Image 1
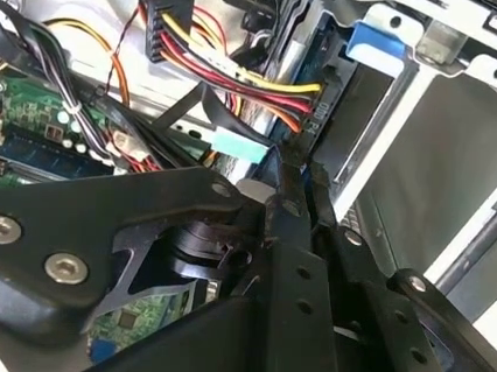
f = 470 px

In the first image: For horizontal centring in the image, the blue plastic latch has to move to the left.
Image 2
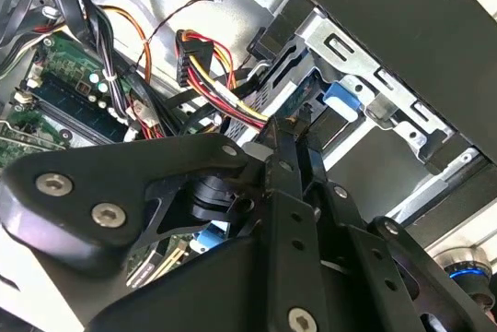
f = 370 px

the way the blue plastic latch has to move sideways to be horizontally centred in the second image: left.
